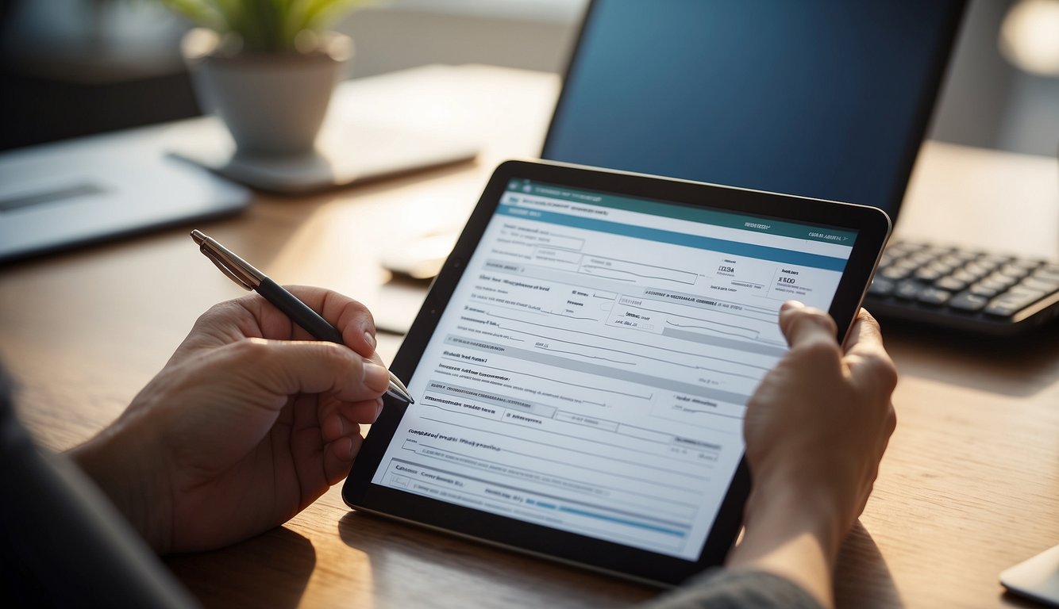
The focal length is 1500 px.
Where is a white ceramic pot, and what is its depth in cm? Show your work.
Location: (267, 90)
Edges: (193, 82), (330, 97)
Size in the image = √((330 - 193)² + (97 - 82)²) = 138 px
True size ≈ 10.5 cm
Distance from the camera = focal length × true size / size in the image = 1500 × 10.5 / 138 = 114.1 cm
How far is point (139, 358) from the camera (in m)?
0.835
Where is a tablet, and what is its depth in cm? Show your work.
Location: (605, 364)
Edges: (389, 516), (872, 208)
Size in the image = √((872 - 389)² + (516 - 208)²) = 573 px
True size ≈ 25.6 cm
Distance from the camera = focal length × true size / size in the image = 1500 × 25.6 / 573 = 67.0 cm
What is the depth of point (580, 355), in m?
0.678
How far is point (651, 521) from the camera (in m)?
0.624
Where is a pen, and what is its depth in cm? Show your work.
Location: (279, 298)
Edges: (192, 233), (414, 402)
Size in the image = √((414 - 192)² + (402 - 233)²) = 279 px
True size ≈ 13.1 cm
Distance from the camera = focal length × true size / size in the image = 1500 × 13.1 / 279 = 70.4 cm
